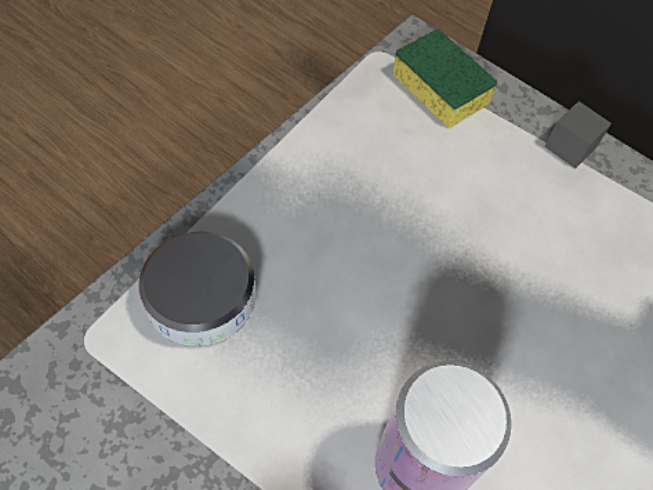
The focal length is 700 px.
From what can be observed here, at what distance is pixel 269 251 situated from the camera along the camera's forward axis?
57.9 centimetres

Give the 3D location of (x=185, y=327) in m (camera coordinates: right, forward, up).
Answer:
(-0.101, 0.506, -0.059)

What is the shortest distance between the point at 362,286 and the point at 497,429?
0.20 m

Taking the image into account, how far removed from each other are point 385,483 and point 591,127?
1.192 feet

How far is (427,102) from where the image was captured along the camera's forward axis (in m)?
0.66

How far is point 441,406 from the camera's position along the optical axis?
39.3cm

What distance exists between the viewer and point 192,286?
520 millimetres

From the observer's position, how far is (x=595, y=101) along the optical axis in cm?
94.2

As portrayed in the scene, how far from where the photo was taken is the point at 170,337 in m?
0.52

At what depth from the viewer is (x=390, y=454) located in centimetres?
42.6

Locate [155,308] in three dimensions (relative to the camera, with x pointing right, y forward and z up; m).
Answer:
(-0.123, 0.510, -0.046)

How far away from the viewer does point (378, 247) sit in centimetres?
58.5

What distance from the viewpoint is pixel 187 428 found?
1.648ft

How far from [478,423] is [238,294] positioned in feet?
0.68

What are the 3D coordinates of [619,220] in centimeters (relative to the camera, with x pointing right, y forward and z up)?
(26.0, 61.1, 2.2)
